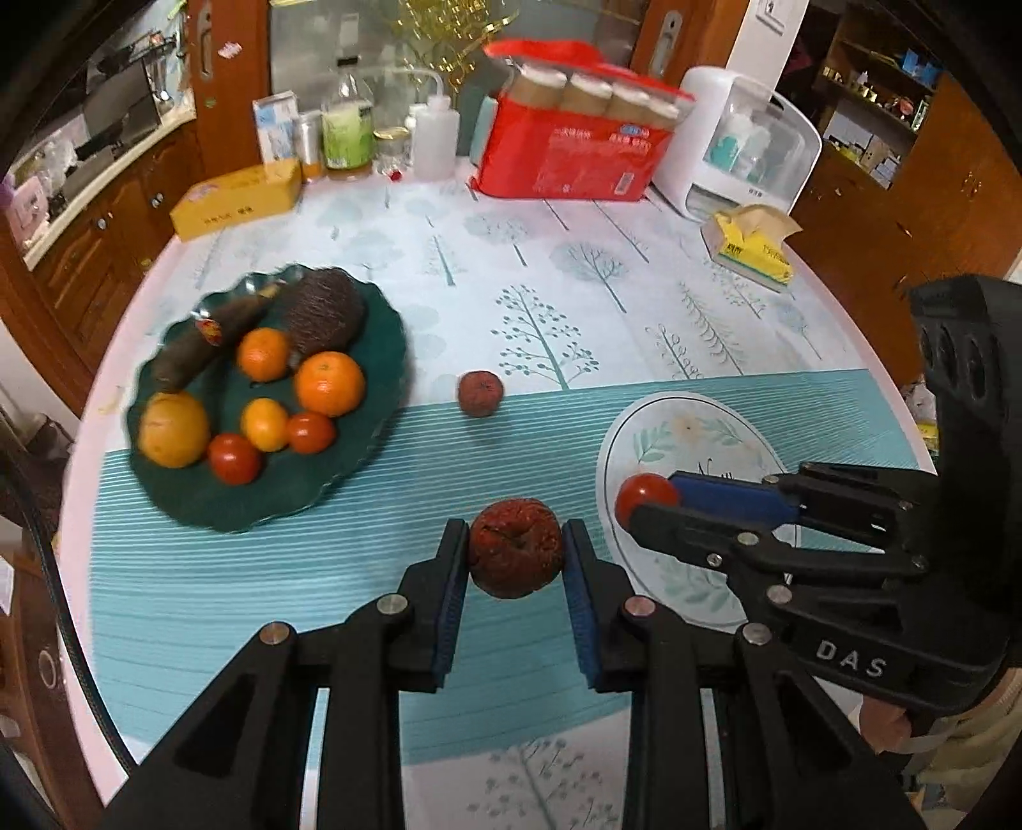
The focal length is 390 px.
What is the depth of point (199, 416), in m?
0.20
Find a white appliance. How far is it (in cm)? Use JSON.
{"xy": [743, 148], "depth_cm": 45.7}
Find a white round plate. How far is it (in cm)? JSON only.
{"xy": [665, 433], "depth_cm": 29.5}
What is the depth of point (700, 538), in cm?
11.7
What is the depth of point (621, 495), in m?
0.16
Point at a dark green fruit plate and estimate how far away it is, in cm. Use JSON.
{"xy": [289, 485], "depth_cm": 21.1}
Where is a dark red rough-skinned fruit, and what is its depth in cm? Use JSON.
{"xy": [516, 551], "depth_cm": 10.4}
